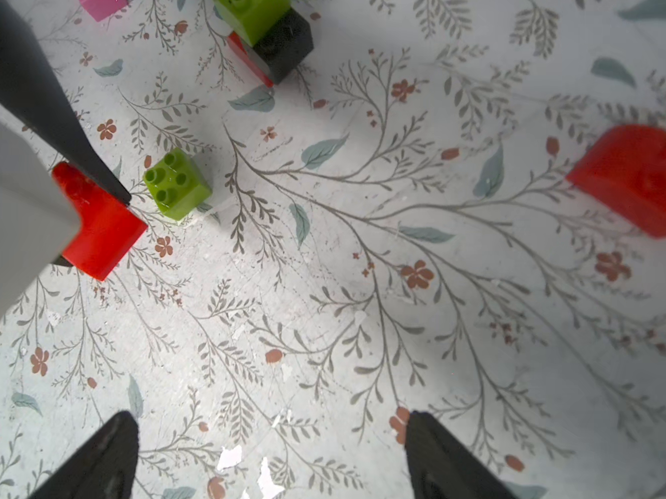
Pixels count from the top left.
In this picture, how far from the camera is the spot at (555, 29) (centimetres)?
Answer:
21.5 centimeters
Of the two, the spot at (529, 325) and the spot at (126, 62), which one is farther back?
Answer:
the spot at (126, 62)
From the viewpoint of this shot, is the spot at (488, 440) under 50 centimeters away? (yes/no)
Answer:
yes
